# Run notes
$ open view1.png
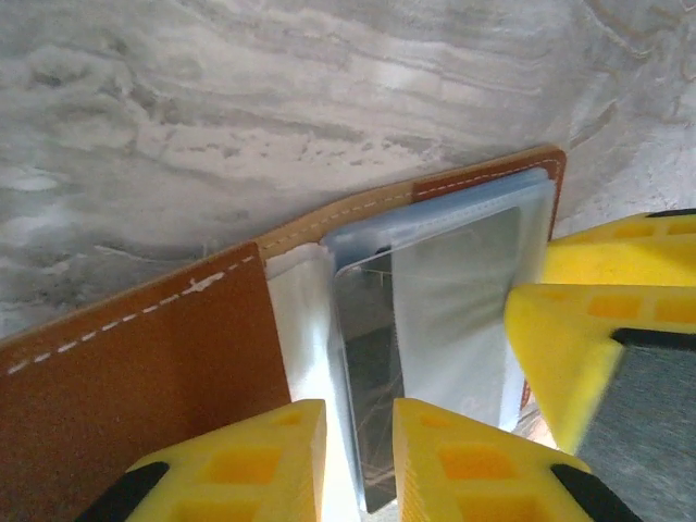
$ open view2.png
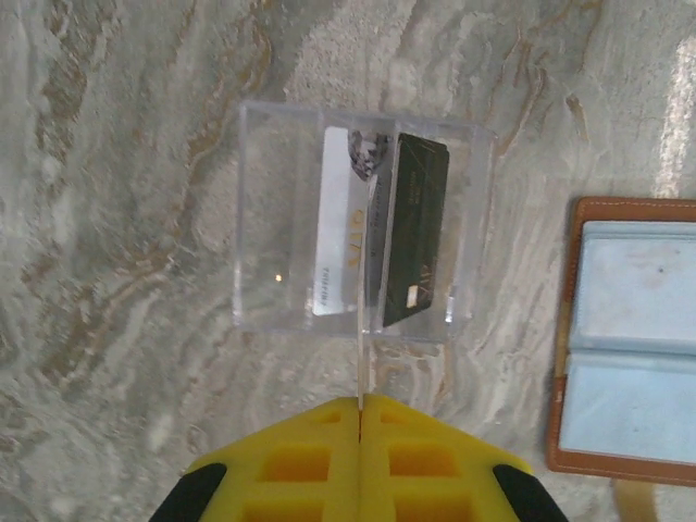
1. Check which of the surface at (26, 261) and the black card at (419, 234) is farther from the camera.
the surface at (26, 261)
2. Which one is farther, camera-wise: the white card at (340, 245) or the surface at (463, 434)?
the white card at (340, 245)
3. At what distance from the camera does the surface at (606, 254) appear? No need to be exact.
22 centimetres
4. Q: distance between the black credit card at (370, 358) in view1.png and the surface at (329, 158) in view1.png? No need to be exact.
5 centimetres
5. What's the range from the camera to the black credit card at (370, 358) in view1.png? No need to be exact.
10 centimetres
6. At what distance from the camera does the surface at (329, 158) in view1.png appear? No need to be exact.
9 centimetres
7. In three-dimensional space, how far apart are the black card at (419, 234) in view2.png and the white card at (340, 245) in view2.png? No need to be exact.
4 centimetres
